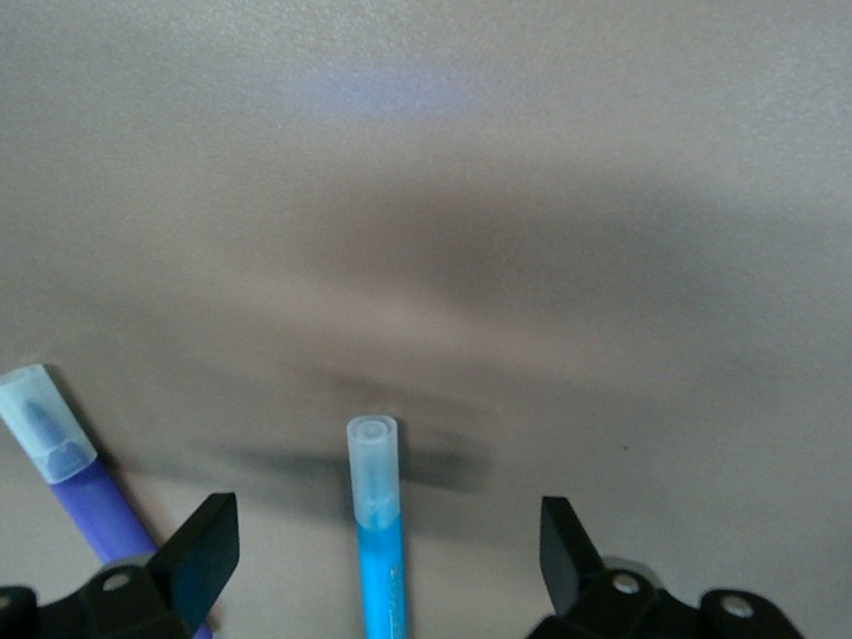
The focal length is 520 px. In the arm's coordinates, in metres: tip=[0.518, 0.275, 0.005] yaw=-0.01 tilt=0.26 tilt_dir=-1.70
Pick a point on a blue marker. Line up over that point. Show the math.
Blue marker: at (381, 559)
Spot straight below the gripper: (395, 502)
Gap right in the picture ≈ -0.005 m
Gap up in the picture ≈ -0.023 m
Picture right, in the arm's axes = (cos(yaw), sin(yaw)) = (cos(-0.01), sin(-0.01)) = (1.000, -0.010)
Picture up, in the arm's axes = (-sin(yaw), cos(yaw)) = (0.010, 1.000)
Move = gap right · picture right + gap up · picture up = -0.005 · (1.000, -0.010) + (-0.023) · (0.010, 1.000) = (-0.005, -0.023) m
Goal = tip + move = (0.518, 0.275) + (-0.005, -0.023) = (0.513, 0.252) m
Length of the move = √((-0.005)² + (-0.023)²) = 0.024 m
Lined up to begin with (within 0.02 m)? 0.024 ≥ 0.02, so no
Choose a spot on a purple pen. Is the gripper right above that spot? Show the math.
Purple pen: at (68, 467)
Spot straight below the gripper: (395, 502)
Gap right in the picture ≈ -0.103 m
Gap up in the picture ≈ 0.014 m
Picture right, in the arm's axes = (cos(yaw), sin(yaw)) = (cos(-0.01), sin(-0.01)) = (1.000, -0.010)
Picture up, in the arm's axes = (-sin(yaw), cos(yaw)) = (0.010, 1.000)
Move = gap right · picture right + gap up · picture up = -0.103 · (1.000, -0.010) + 0.014 · (0.010, 1.000) = (-0.103, 0.015) m
Goal = tip + move = (0.518, 0.275) + (-0.103, 0.015) = (0.415, 0.290) m
Length of the move = √((-0.103)² + 0.015²) = 0.104 m
Lined up (within 0.02 m)? 0.104 ≥ 0.02, so no
